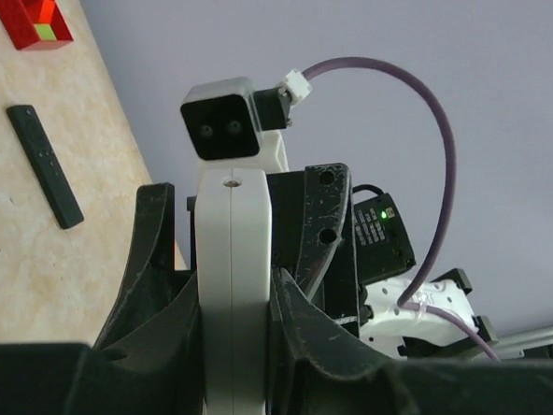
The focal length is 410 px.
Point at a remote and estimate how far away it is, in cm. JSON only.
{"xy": [21, 114], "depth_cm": 45.7}
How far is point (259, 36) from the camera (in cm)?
74.2
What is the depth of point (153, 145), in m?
0.820
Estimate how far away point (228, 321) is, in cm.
10.7
